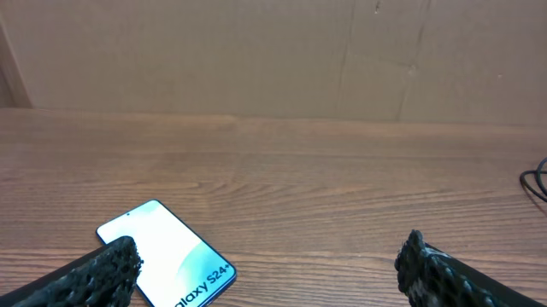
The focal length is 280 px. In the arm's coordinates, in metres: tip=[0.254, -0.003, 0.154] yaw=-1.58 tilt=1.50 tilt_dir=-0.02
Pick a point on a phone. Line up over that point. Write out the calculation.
Phone: at (189, 274)
Spot straight below the gripper: below the image
Offset right in the image ≈ -0.070 m
Offset up in the image ≈ 0.102 m
Image right, in the arm's axes = (cos(yaw), sin(yaw)) = (cos(-1.58), sin(-1.58)) = (-0.009, -1.000)
Image up, in the arm's axes = (-sin(yaw), cos(yaw)) = (1.000, -0.009)
Move = offset right × image right + offset up × image up = -0.070 × (-0.009, -1.000) + 0.102 × (1.000, -0.009) = (0.103, 0.069) m
Target = tip + move = (0.254, -0.003) + (0.103, 0.069) = (0.357, 0.066) m
Length of the move = √(0.103² + 0.069²) = 0.124 m
Lined up already (within 0.02 m)? 0.124 ≥ 0.02, so no
